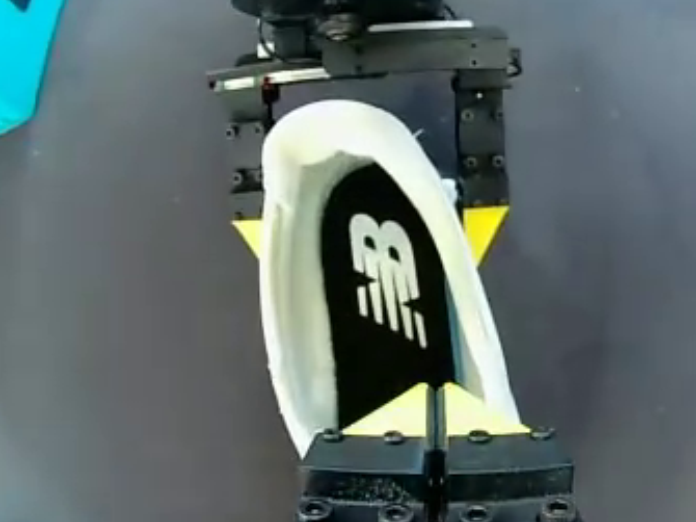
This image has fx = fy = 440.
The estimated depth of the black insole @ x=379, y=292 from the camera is 0.191 meters.
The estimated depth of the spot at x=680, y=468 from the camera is 0.194 meters.
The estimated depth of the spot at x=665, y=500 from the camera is 0.193 meters.
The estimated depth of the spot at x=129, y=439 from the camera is 0.242 meters.
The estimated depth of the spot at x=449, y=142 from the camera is 0.231 meters.
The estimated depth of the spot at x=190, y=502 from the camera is 0.233 meters.
